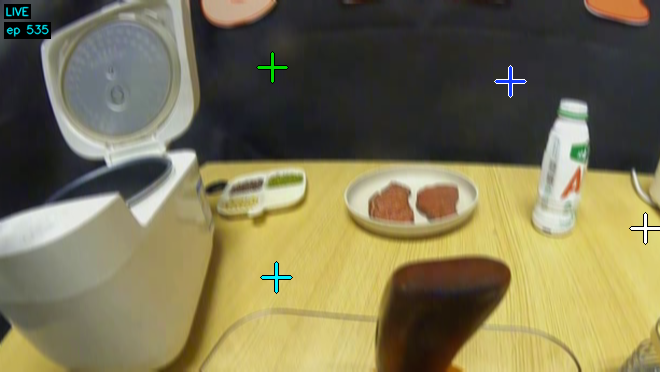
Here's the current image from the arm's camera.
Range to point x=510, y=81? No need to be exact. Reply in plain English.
It's 60 cm away.
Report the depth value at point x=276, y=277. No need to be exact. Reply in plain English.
Close to 40 cm.
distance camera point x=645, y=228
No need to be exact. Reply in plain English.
I'd say 34 cm.
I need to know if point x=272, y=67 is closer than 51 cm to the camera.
No.
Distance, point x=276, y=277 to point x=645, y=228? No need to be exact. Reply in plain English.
Approximately 52 cm.
